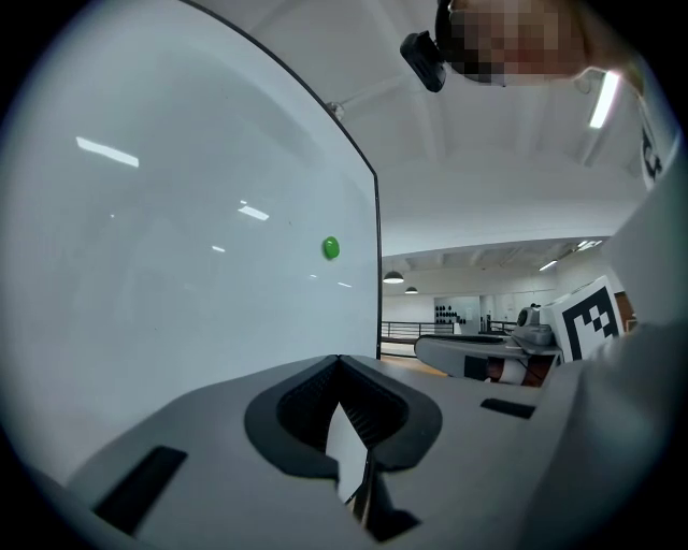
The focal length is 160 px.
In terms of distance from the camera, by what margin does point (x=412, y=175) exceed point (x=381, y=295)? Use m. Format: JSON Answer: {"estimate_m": 2.13}
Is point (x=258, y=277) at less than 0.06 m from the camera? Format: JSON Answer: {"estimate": false}
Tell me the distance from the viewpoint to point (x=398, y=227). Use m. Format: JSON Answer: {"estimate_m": 2.47}
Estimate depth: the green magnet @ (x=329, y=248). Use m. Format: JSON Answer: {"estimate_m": 0.22}
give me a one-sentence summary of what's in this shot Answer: A fisheye view past grey gripper jaws shows a glossy whiteboard with a green magnet on the left, a person partly in view at the top right, and a large white room with lights and a railing behind.
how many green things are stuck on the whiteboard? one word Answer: One
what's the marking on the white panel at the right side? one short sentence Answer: It has a black and white square marker pattern, like a fiducial tag.
